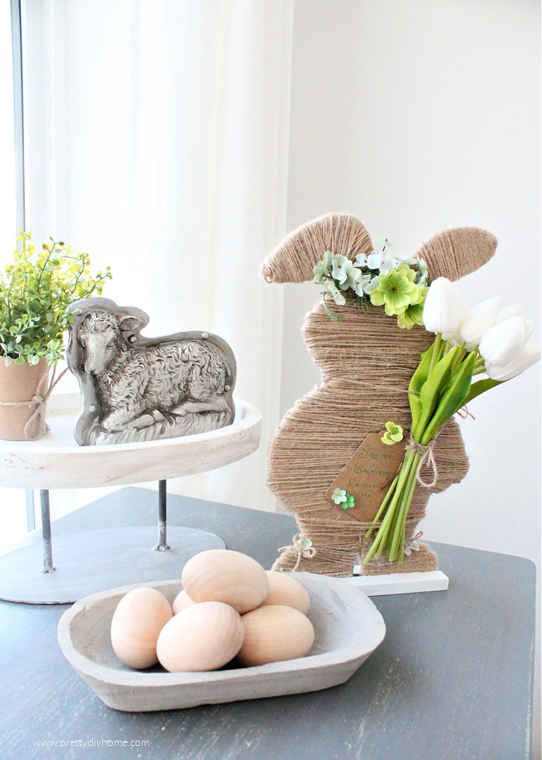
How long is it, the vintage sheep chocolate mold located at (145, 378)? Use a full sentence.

The real-world length of the vintage sheep chocolate mold located at (145, 378) comes to approximately 16.5 cm.

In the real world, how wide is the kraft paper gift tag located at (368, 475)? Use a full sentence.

The kraft paper gift tag located at (368, 475) has a width of 4.4 cm.

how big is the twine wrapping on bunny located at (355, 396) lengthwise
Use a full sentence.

The maximum extent of the twine wrapping on bunny located at (355, 396) is roughly 32.1 cm.

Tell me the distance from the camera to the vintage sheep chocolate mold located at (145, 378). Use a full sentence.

From the lens, the vintage sheep chocolate mold located at (145, 378) is about 94.1 cm away.

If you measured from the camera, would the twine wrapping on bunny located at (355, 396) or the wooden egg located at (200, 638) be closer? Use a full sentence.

In the depth comparison of the twine wrapping on bunny located at (355, 396) and the wooden egg located at (200, 638), the closer one is the wooden egg.

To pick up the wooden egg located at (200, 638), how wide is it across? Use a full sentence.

Side to side, the width of the wooden egg located at (200, 638) is about 4.8 cm.

